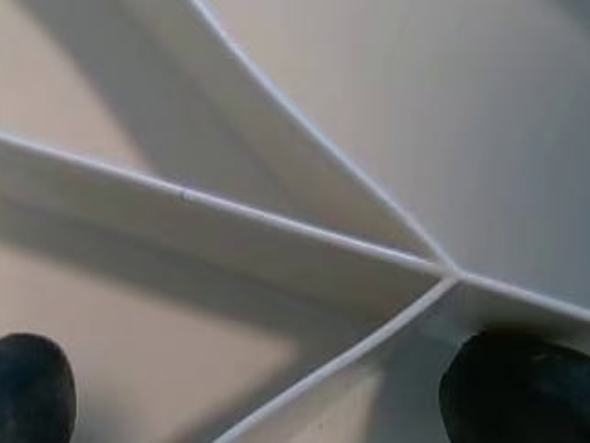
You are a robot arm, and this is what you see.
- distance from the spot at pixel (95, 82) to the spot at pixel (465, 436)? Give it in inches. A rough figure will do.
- 3 inches
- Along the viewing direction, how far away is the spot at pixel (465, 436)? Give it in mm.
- 92 millimeters
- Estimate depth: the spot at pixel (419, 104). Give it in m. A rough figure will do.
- 0.13 meters
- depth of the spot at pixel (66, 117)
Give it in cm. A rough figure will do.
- 13 centimeters
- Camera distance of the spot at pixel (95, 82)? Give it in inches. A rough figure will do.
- 5 inches
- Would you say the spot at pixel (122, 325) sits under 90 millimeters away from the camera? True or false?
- false
